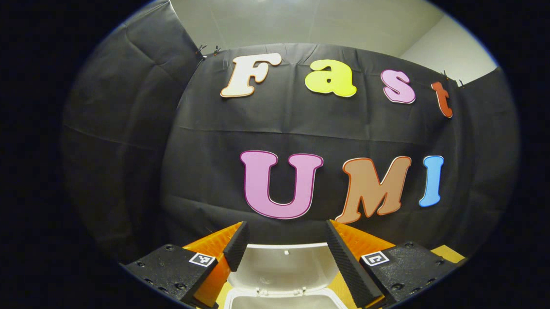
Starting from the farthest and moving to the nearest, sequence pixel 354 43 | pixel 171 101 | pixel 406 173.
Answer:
pixel 354 43 > pixel 171 101 > pixel 406 173

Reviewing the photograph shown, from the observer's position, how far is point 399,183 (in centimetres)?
44.5

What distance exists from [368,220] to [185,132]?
0.867m

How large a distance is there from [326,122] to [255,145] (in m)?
0.273

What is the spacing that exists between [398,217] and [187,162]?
0.933 m

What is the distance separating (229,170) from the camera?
0.560 meters

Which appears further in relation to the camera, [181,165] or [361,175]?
[181,165]

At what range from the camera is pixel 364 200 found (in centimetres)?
46.3

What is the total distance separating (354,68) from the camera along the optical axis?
52.2 centimetres

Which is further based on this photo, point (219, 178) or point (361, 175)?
point (219, 178)

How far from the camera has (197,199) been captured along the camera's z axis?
569 millimetres

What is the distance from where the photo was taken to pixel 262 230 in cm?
52.4

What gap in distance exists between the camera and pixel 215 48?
2.410ft

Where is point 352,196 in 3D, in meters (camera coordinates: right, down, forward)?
(0.265, 0.171, 0.468)

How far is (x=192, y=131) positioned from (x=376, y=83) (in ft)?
2.741

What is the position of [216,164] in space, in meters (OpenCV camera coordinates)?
(-0.228, 0.047, 0.570)

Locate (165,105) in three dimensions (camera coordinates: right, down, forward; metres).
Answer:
(-0.495, -0.238, 0.521)

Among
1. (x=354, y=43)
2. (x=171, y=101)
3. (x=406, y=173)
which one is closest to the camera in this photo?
(x=406, y=173)

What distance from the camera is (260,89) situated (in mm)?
587

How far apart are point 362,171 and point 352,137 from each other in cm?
14.7

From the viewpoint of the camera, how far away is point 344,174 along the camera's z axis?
484mm

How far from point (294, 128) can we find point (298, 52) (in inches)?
18.67
